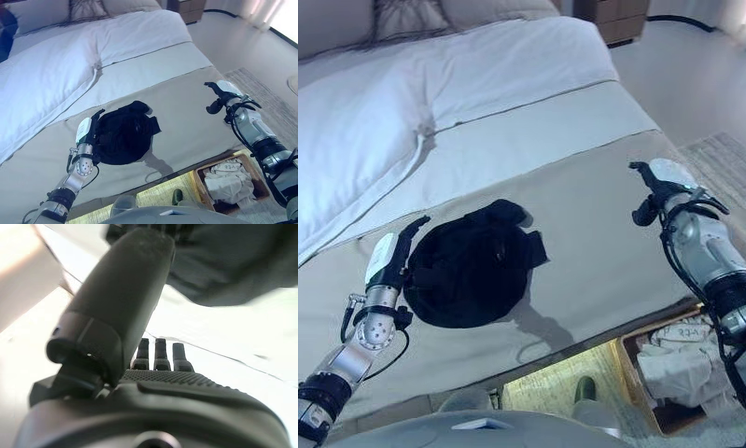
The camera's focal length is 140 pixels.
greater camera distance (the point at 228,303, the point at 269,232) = point at 228,303
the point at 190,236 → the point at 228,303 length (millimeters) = 173
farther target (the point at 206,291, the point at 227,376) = point at 227,376
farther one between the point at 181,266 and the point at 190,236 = point at 181,266
